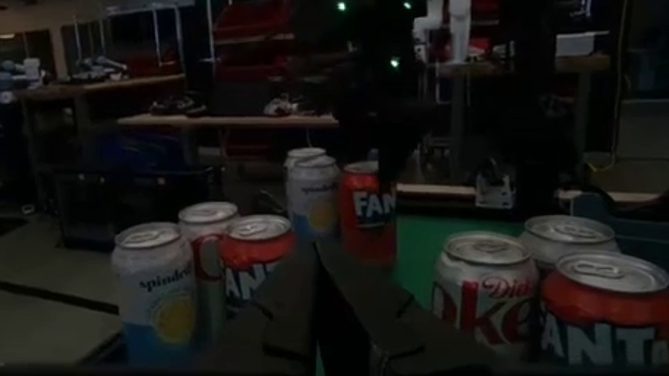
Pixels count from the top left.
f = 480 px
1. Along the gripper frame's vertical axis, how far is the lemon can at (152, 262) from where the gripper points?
Down: 125 mm
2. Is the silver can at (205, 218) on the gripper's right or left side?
Left
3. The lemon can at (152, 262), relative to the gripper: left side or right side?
Left
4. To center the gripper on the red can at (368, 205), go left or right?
Right
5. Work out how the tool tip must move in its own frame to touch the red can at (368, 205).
Right: 106 mm, down: 158 mm and forward: 407 mm
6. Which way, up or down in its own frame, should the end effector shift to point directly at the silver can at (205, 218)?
Down
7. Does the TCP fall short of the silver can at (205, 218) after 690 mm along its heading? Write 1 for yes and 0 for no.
0
